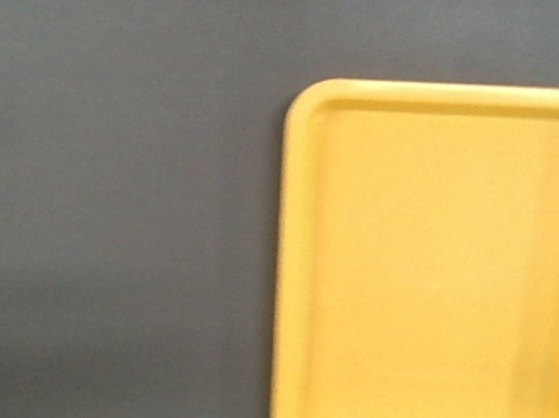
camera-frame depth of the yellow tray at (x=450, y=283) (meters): 0.55
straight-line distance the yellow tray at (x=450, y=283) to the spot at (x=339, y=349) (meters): 0.11
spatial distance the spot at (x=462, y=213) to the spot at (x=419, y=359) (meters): 0.13
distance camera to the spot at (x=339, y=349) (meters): 0.55
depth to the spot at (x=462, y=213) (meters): 0.54
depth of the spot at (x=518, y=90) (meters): 0.50
